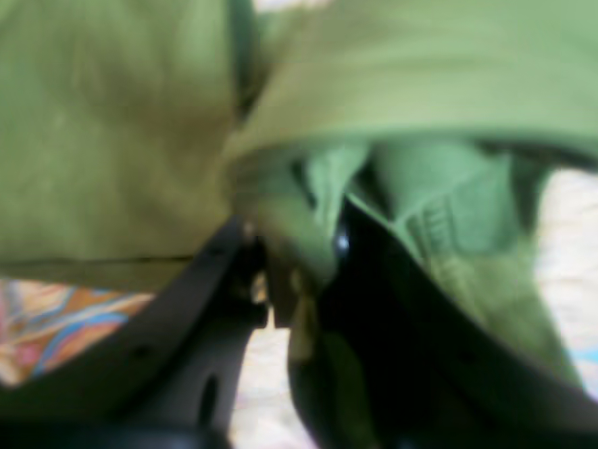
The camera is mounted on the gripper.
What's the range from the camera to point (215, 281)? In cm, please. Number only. 7.5
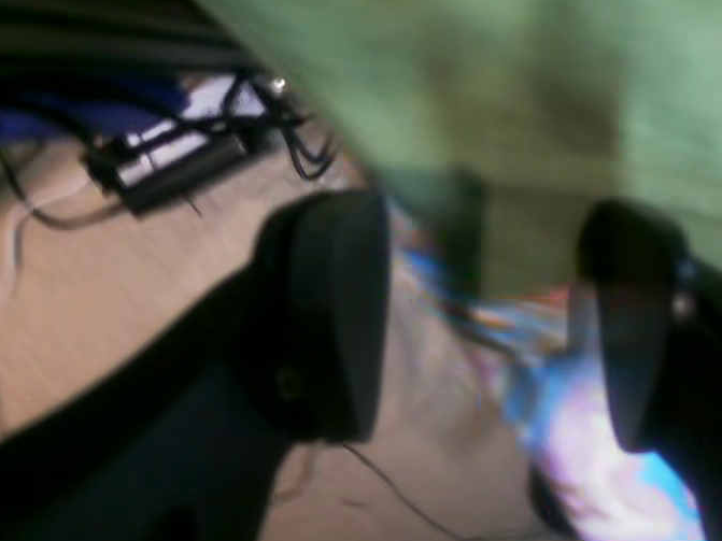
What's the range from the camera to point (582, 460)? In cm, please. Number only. 12.2
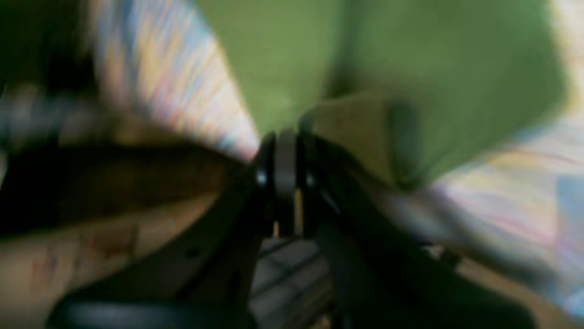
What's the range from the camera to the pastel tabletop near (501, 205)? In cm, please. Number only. 10.9
